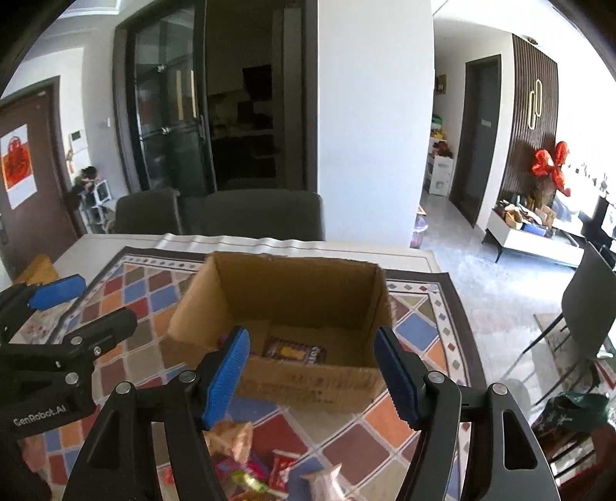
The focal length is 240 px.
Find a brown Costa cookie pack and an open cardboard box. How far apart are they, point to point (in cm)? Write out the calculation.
Brown Costa cookie pack: pixel (295, 351), depth ≈ 34.8 cm
Open cardboard box: pixel (308, 382), depth ≈ 20.7 cm
Difference in the image plane ≈ 3.1 cm
Depth difference = 34.8 − 20.7 = 14.1 cm
Distance = √(difference in the image plane² + depth difference²) = √(3.1² + 14.1²) = 14.4 cm
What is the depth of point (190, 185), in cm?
152.0
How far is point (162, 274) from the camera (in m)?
0.52
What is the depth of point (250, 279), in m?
0.33
